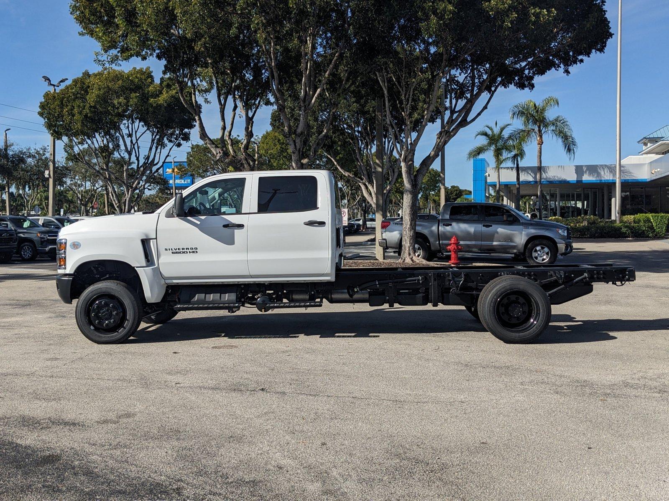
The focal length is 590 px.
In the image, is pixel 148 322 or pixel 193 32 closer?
pixel 148 322

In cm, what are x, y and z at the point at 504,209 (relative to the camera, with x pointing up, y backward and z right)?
(122, -1752, 507)

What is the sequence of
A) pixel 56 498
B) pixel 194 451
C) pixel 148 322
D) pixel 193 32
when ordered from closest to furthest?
pixel 56 498
pixel 194 451
pixel 148 322
pixel 193 32

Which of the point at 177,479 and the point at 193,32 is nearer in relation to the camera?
the point at 177,479

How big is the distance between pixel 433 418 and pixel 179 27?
1466cm

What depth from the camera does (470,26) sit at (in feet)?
50.0

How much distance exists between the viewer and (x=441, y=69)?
1658 centimetres

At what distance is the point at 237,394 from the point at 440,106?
1673 centimetres

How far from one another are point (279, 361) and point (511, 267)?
361cm

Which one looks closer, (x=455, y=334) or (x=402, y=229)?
(x=455, y=334)

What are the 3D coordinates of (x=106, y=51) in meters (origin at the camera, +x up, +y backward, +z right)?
(6.39, -18.73, -7.28)

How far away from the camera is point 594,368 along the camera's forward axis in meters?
6.49

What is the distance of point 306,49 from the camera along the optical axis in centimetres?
1728

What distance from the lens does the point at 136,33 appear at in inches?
678

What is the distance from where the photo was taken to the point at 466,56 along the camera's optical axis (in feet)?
56.3

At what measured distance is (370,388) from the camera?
5805 mm

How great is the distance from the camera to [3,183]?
55.5m

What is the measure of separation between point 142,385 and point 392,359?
285cm

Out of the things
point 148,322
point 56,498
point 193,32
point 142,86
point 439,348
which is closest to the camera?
point 56,498

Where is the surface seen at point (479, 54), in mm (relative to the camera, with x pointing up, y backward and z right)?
(5663, -16859, 4171)

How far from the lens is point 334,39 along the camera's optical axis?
1742cm

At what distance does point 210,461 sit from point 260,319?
230 inches

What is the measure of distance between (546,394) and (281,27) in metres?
13.4
